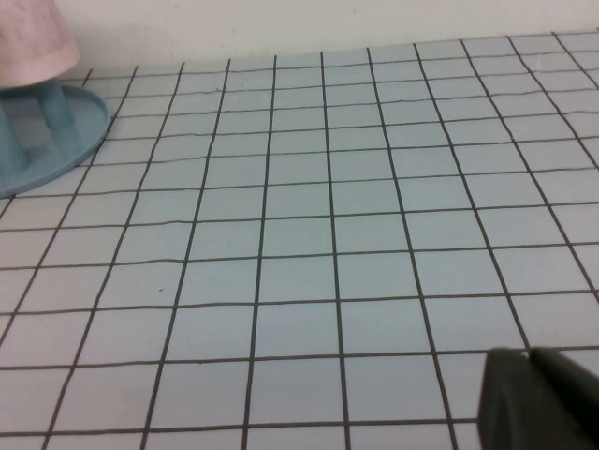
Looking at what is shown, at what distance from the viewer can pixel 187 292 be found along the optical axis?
0.313 metres

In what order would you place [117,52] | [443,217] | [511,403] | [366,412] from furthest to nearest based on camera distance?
[117,52] → [443,217] → [366,412] → [511,403]

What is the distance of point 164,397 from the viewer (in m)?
0.264

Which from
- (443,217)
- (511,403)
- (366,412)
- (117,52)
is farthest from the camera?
(117,52)

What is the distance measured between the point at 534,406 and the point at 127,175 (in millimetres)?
349

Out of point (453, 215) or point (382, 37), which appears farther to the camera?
point (382, 37)

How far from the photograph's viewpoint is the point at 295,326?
29.1cm

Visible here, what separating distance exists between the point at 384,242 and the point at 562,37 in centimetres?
33.1

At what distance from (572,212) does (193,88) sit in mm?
312

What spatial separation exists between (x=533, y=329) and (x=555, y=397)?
0.206 metres

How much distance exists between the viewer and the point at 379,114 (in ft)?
1.452

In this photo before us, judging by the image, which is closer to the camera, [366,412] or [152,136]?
[366,412]

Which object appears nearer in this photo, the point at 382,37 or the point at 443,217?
the point at 443,217

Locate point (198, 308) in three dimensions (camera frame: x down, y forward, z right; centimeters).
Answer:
(4.1, 30.3, -5.0)

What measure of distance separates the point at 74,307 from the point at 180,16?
303 millimetres

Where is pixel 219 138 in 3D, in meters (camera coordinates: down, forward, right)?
(-0.071, 0.429, -0.055)

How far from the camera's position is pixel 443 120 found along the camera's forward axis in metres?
0.432

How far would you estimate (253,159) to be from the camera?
405 mm

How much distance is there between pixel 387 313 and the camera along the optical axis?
0.295 meters

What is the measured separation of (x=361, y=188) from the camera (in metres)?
0.374

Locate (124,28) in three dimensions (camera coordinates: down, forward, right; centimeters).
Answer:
(-18.1, 50.7, -14.9)

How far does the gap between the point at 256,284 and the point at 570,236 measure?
0.184 metres

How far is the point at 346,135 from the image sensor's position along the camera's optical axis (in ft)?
1.390
